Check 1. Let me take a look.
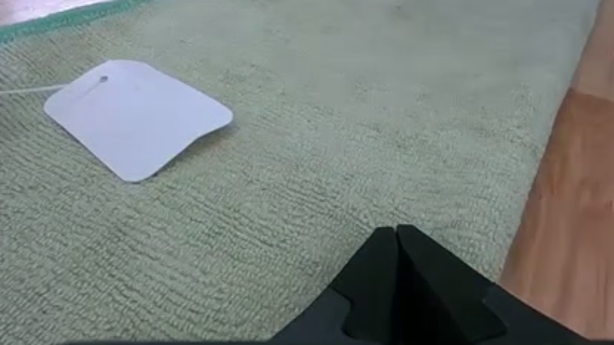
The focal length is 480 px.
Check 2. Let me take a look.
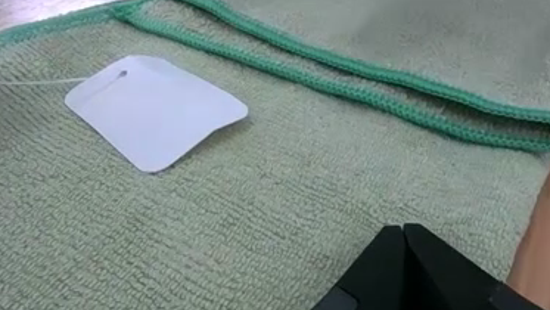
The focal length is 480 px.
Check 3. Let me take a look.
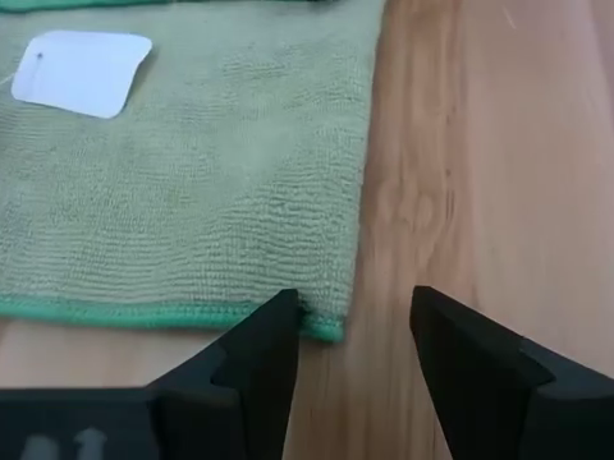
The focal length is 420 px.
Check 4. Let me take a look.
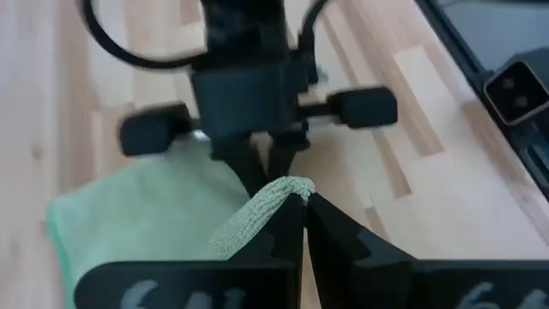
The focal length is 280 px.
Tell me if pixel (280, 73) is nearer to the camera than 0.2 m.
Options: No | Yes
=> Yes
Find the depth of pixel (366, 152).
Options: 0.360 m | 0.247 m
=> 0.247 m
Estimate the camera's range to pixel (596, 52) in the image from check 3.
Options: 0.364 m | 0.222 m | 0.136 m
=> 0.136 m
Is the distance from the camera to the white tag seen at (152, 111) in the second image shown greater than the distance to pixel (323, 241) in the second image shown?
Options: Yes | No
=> Yes
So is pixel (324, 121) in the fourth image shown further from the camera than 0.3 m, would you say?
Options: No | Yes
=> No
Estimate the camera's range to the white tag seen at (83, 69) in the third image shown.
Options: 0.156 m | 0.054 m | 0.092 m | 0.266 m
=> 0.156 m
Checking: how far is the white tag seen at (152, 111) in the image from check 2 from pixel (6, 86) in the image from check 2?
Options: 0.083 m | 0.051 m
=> 0.051 m
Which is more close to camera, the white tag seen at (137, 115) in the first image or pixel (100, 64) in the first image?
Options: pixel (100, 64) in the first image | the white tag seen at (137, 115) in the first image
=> the white tag seen at (137, 115) in the first image
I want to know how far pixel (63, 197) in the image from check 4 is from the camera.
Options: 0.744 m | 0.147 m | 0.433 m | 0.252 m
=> 0.252 m
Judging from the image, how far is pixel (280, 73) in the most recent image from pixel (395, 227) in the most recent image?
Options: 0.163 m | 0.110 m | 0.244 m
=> 0.163 m
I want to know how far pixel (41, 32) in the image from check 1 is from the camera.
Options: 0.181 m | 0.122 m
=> 0.181 m
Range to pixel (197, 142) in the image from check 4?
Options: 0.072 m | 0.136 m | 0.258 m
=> 0.258 m
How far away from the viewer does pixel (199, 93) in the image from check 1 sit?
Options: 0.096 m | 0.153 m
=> 0.153 m
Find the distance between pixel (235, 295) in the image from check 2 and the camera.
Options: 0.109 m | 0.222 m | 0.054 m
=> 0.109 m
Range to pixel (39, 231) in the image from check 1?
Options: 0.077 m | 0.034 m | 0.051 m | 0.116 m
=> 0.116 m
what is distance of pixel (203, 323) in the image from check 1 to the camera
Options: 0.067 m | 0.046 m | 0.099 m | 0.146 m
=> 0.099 m
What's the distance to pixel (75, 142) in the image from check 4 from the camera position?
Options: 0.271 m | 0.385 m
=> 0.271 m
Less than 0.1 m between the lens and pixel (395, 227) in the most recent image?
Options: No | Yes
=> No
